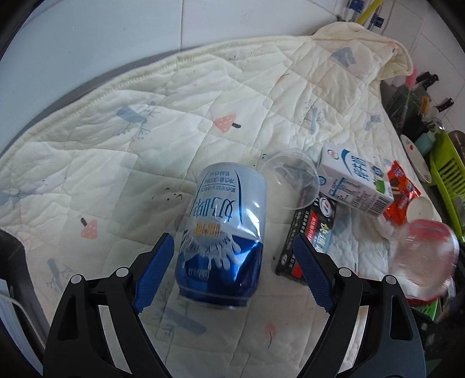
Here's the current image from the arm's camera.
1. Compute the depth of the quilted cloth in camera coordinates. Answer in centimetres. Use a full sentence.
As far as I can tell, the quilted cloth is 15.8 centimetres from the camera.
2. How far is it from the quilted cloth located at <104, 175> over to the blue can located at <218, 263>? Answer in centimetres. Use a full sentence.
Taking depth into account, the quilted cloth located at <104, 175> and the blue can located at <218, 263> are 15.5 centimetres apart.
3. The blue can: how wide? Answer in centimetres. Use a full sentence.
From the image, the width of the blue can is estimated at 5.7 centimetres.
